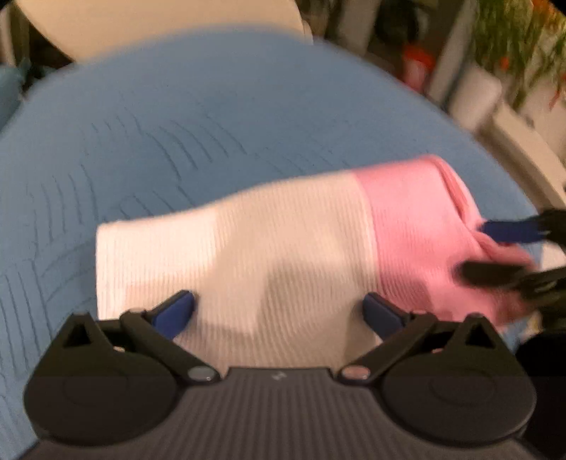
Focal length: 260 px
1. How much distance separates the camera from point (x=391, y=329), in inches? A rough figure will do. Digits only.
4
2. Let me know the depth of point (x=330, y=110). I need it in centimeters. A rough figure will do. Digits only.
42
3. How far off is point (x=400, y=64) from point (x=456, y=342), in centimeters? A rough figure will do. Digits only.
299
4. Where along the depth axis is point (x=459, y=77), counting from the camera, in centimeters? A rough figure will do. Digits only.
152
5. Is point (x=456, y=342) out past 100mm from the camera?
Nope
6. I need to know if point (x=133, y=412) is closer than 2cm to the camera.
Nope
